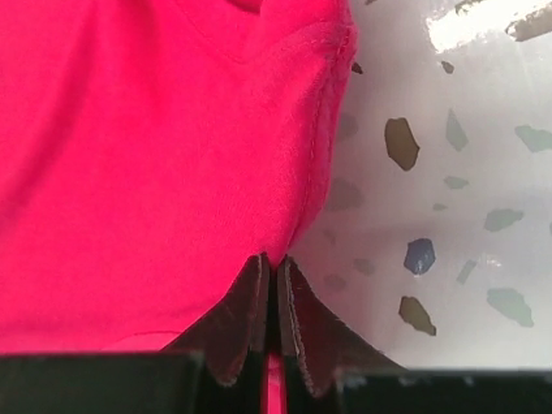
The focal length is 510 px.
Can you tell how far point (330, 250) is from the camera? 22.2 cm, roughly.
Taking point (524, 136) as the closer one, how much farther is point (218, 141)? Roughly 5.4 cm farther from the camera.
Find the depth of point (272, 201). That's 15.4 cm.
Is the distance from the camera to point (39, 59) greater than the distance to point (358, 359)? True or false? True
How far off is point (524, 136) from point (39, 59)? 24.3 cm
What is the distance between the camera and point (87, 190)? Somewhere near 27.9 cm.
